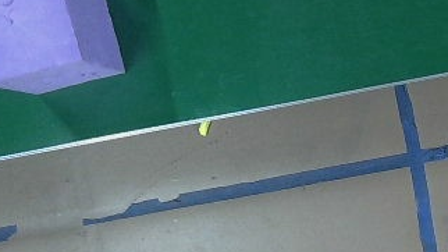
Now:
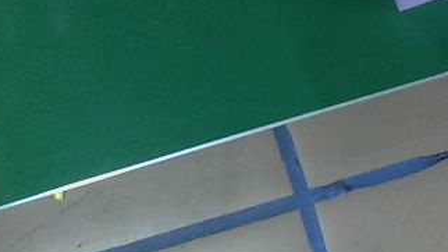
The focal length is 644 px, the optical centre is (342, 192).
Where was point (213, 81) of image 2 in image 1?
[371, 35]
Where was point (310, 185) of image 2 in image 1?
[423, 146]
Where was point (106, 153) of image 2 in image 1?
[272, 88]
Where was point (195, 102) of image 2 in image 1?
[353, 52]
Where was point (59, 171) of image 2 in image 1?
[229, 99]
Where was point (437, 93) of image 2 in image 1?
out of view
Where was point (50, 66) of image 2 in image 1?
[236, 9]
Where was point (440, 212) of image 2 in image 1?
out of view
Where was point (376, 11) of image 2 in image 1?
out of view
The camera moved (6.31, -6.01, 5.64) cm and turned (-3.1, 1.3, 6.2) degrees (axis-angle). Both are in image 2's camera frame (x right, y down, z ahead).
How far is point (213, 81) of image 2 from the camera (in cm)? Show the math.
In image 1: (371, 35)
Lens distortion: small
Without the rotation = (371, 35) rotated by (3.1, -1.3, -6.2) degrees = (337, -4)
Disparity in x = 337 - 213 = 124 px
Pixels from centre = 337 - 342 = -5 px
Depth = (focal length * move right - pixels from centre * move ahead) / disparity = (644 * 6.31 - (-5) * 5.64) / 124 = (4063.64 - (-28.2)) / 124 = 4091.84 / 124 = 33.0 cm
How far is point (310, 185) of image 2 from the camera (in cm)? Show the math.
In image 1: (423, 146)
Lens distortion: small
Without the rotation = (423, 146) rotated by (3.1, -1.3, -6.2) degrees = (401, 103)
Disparity in x = 401 - 310 = 91 px
Pixels from centre = 401 - 342 = 59 px
Depth = (focal length * move right - pixels from centre * move ahead) / disparity = (644 * 6.31 - 59 * 5.64) / 91 = (4063.64 - 332.76) / 91 = 3730.88 / 91 = 41.0 cm
